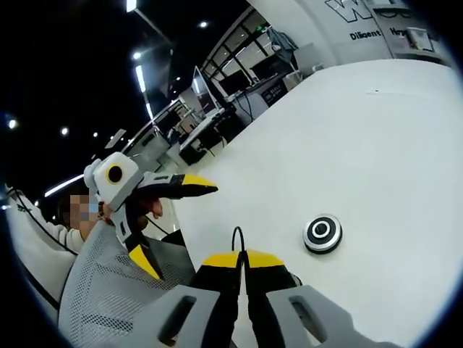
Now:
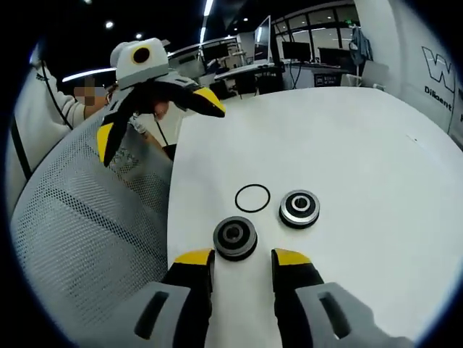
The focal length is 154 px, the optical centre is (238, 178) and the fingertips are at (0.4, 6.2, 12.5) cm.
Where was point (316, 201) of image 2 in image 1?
[333, 219]
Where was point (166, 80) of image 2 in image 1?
[147, 183]
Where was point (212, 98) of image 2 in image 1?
[200, 180]
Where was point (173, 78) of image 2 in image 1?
[152, 178]
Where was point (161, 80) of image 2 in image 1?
[143, 185]
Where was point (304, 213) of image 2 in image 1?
[328, 236]
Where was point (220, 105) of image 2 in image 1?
[210, 183]
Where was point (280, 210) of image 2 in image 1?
[305, 244]
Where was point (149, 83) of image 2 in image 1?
[134, 192]
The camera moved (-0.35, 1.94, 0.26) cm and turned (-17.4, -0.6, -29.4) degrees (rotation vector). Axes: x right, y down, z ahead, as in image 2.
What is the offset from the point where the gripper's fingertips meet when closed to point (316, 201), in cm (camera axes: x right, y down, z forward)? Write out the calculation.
In image 1: (333, 219)
Lens distortion: too large to triangulate
Depth by eye: about 14.2 cm
Right of the camera: about 8.0 cm
Down from the camera: about 2.4 cm
Offset = (right, down, depth) - fingertips = (8.0, 2.4, 14.2) - (0.4, 6.2, 12.5) = (7.6, -3.8, 1.7) cm
Between the fingers? no
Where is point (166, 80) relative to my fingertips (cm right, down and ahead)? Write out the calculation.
In image 1: (147, 183)
Lens distortion: too large to triangulate
Depth by eye: about 15.8 cm
Right of the camera: about -9.5 cm
Down from the camera: about -13.1 cm
Offset = (right, down, depth) - fingertips = (-9.5, -13.1, 15.8) - (0.4, 6.2, 12.5) = (-9.9, -19.3, 3.3) cm
Between the fingers? no
